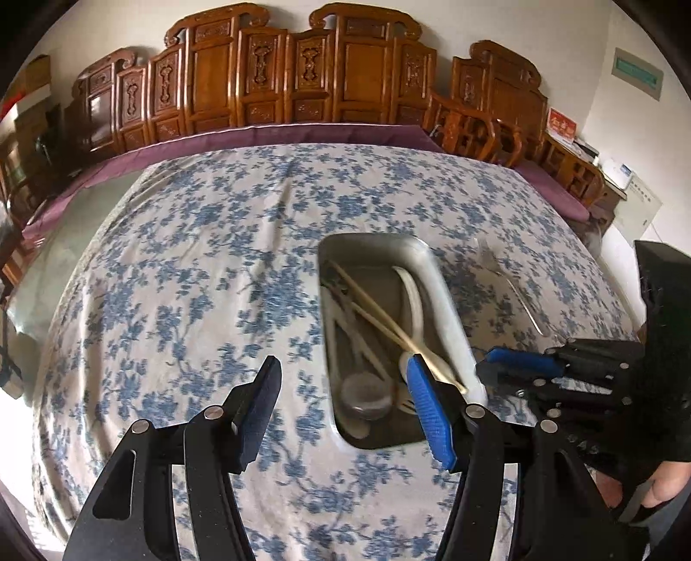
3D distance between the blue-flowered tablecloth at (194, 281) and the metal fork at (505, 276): 421 millimetres.
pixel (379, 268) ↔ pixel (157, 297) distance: 274 millimetres.
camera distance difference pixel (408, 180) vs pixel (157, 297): 214 millimetres.
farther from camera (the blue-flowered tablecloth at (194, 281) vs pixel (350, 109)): Pixel (350, 109).
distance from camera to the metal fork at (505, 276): 339 millimetres.
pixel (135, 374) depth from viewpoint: 204 millimetres.
